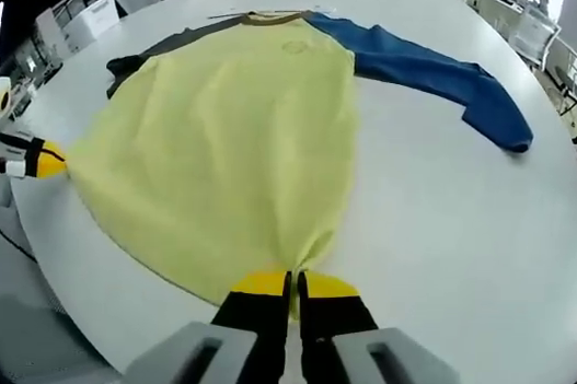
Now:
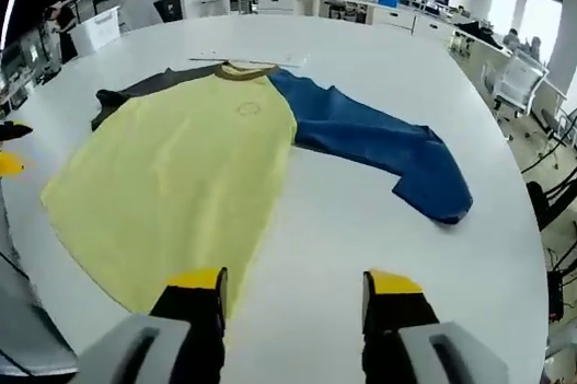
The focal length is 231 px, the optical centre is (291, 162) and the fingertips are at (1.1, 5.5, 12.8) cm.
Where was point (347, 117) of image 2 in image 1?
[400, 51]
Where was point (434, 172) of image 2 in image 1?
[494, 103]
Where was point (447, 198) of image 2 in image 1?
[512, 127]
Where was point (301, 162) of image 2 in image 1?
[369, 92]
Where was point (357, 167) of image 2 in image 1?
[424, 96]
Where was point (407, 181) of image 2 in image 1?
[473, 110]
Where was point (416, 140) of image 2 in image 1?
[471, 74]
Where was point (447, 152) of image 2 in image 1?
[500, 87]
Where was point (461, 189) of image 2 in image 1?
[521, 121]
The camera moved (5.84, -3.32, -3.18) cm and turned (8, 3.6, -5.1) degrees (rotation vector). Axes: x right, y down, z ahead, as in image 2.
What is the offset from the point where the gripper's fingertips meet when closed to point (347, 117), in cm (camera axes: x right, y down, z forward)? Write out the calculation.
In image 1: (400, 51)
Lens distortion: too large to triangulate
Depth ≈ 31.6 cm
Right of the camera ≈ 7.9 cm
Down from the camera ≈ -6.4 cm
Offset = (right, down, depth) − fingertips = (7.9, -6.4, 31.6) − (1.1, 5.5, 12.8) = (6.8, -11.9, 18.8) cm
Between the fingers? no
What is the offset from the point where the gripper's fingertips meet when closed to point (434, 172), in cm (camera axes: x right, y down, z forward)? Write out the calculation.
In image 1: (494, 103)
Lens distortion: too large to triangulate
Depth ≈ 23.8 cm
Right of the camera ≈ 17.0 cm
Down from the camera ≈ 1.1 cm
Offset = (right, down, depth) − fingertips = (17.0, 1.1, 23.8) − (1.1, 5.5, 12.8) = (15.9, -4.4, 11.0) cm
Between the fingers? no
